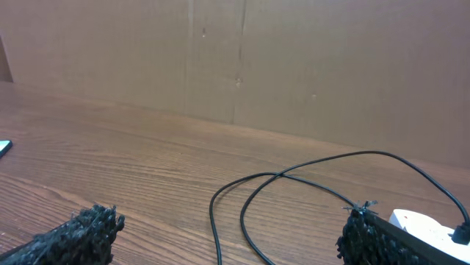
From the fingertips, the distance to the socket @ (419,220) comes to 371 millimetres.
